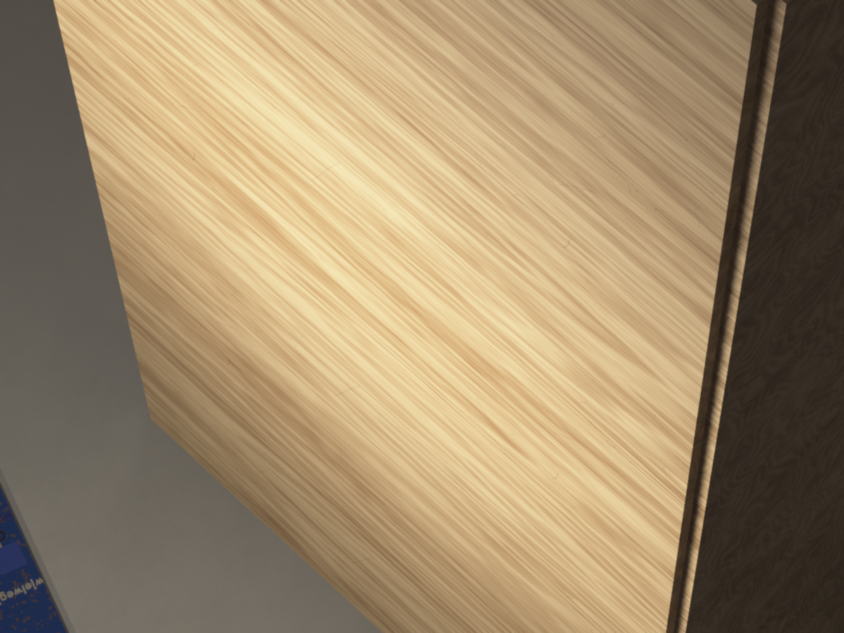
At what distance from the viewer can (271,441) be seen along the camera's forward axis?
1036 millimetres

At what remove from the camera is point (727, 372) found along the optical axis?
71.6cm

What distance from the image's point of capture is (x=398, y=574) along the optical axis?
1.03m

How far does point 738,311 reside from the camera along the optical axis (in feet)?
2.26

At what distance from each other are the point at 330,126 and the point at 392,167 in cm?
2.3

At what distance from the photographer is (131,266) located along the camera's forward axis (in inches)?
39.99

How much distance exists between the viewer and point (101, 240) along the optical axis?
1.17 m

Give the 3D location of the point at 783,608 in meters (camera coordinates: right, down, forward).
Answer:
(0.104, 0.084, 0.951)

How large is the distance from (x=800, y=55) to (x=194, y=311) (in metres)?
0.42

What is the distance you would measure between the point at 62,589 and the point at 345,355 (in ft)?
0.79

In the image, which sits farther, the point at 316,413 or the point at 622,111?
the point at 316,413

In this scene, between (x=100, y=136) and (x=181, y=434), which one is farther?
(x=181, y=434)

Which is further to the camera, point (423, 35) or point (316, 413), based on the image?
point (316, 413)

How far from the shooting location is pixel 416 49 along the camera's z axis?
710mm

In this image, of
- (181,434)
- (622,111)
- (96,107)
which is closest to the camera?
(622,111)

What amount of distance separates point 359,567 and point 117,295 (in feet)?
0.51

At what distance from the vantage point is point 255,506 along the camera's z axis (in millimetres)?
1112

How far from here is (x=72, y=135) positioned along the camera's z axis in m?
1.19

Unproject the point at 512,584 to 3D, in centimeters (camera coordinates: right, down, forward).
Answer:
(2.6, 7.7, 94.5)

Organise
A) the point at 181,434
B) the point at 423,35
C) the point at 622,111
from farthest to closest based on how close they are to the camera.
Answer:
the point at 181,434 > the point at 423,35 > the point at 622,111

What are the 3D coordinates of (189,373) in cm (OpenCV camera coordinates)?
(-7.4, 1.8, 105.4)

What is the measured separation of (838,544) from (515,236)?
24.1 cm

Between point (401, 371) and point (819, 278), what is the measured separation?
0.609 feet
